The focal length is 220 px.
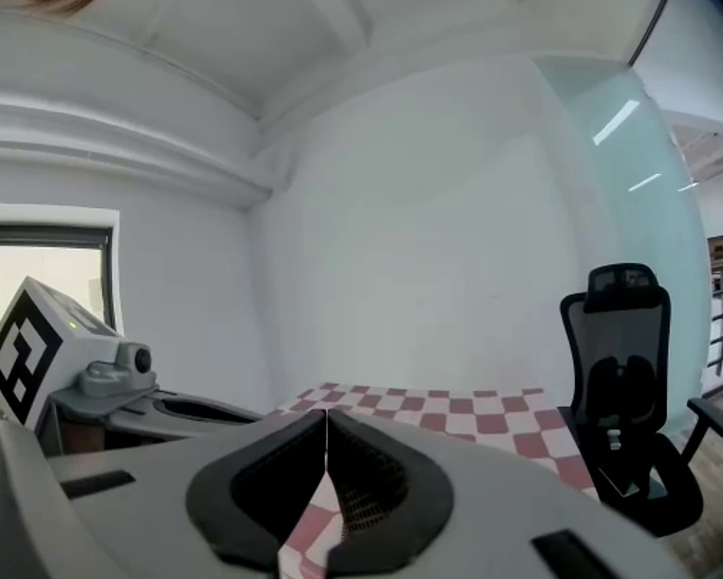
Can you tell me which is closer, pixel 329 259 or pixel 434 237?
pixel 434 237

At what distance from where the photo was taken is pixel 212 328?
1.281 m

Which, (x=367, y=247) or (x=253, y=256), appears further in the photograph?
(x=253, y=256)

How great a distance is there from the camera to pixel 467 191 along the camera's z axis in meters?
1.108

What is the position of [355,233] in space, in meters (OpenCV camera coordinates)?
(-0.031, -0.352, 1.346)

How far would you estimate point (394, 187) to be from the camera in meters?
1.247

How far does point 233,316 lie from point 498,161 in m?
2.000

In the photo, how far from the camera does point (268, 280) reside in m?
1.634

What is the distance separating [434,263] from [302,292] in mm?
899

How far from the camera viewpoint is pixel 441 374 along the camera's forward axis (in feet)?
3.860

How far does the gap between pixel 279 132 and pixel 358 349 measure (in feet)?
6.374

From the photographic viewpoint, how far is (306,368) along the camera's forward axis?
4.996 feet

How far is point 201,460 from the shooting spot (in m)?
0.042

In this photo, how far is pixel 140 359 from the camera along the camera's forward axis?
0.094 m

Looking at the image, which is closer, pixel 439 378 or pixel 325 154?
pixel 439 378

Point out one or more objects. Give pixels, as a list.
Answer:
- black office chair [633,394]

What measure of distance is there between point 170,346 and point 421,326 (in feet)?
4.997

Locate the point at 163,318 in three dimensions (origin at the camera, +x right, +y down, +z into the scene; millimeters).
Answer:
(-1184, 164, 974)
